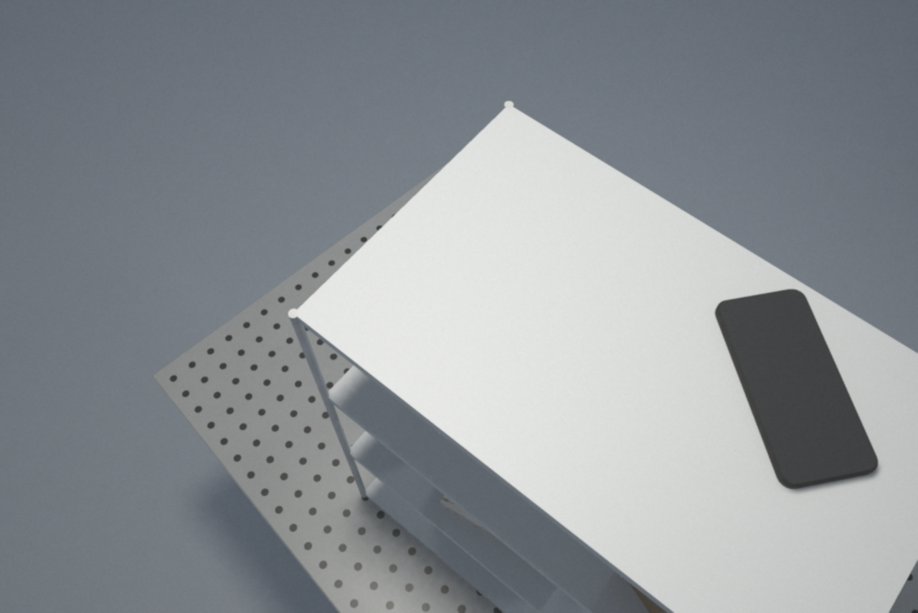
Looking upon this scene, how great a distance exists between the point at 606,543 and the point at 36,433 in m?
1.91

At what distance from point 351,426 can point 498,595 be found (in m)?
0.30

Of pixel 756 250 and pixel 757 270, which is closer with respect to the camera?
pixel 757 270

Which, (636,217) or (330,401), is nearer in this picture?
(636,217)

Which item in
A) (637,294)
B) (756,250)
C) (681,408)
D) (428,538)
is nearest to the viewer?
(681,408)

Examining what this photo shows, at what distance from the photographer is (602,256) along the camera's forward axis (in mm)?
676

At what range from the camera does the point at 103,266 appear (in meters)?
2.31

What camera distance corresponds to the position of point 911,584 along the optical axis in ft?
3.42

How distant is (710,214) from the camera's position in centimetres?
238.1

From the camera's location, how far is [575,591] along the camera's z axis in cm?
71.3

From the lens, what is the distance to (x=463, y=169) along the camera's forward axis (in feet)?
2.36

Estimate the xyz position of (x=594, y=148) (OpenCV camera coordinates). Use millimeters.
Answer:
(405, -471, 2497)

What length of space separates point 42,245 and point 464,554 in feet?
5.97

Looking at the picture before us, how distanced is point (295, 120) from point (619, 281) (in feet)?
6.79

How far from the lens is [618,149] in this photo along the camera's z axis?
249.4cm

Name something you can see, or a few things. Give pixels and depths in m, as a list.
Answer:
- phone [795, 390]: 0.611 m

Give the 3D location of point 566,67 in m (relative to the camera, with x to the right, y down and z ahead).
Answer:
(0.341, -0.761, 2.654)

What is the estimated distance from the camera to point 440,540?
106.3 cm
